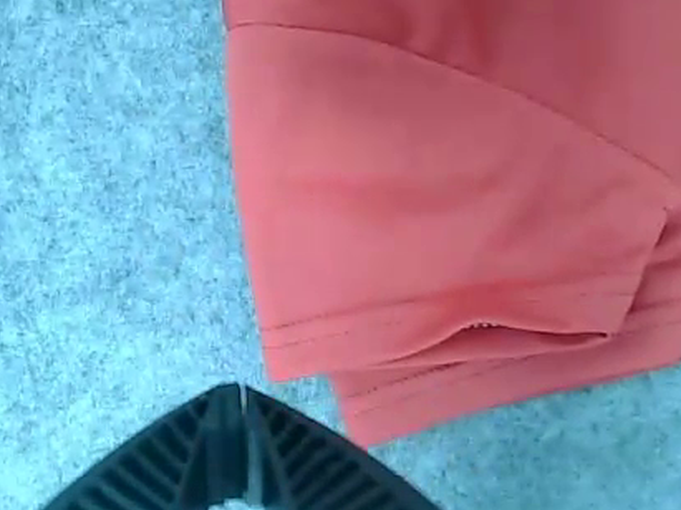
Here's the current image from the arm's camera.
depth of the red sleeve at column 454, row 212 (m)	0.204
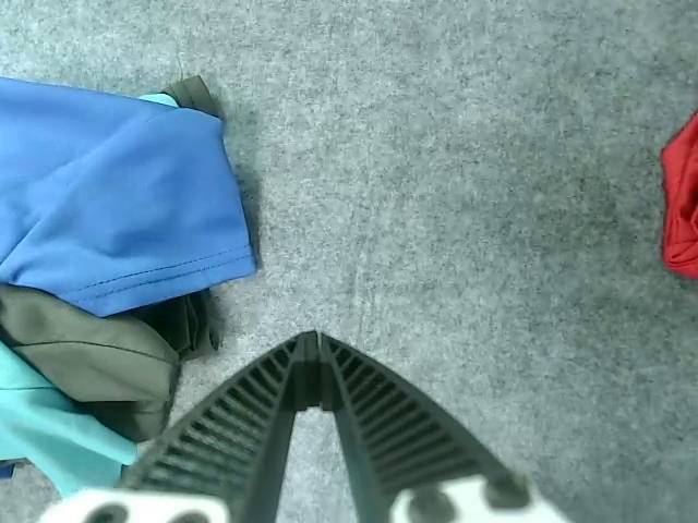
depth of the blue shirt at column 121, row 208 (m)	0.245
